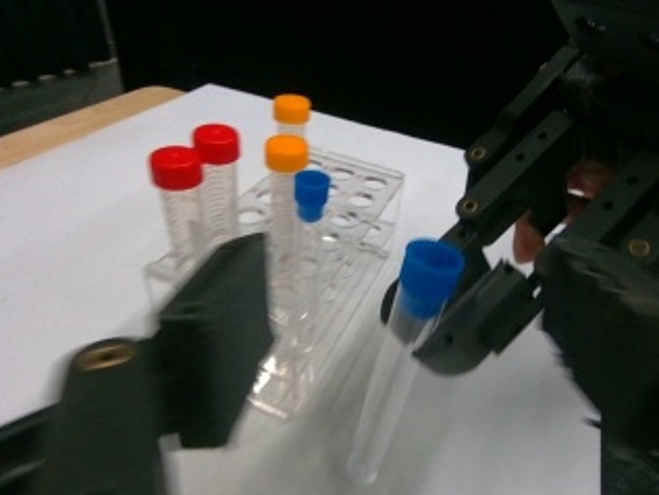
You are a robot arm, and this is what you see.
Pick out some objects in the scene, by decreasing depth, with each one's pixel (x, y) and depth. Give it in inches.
clear plastic tube rack: [360, 213], 10.6 in
red-capped test tube: [217, 144], 7.8 in
red-capped test tube: [177, 175], 7.1 in

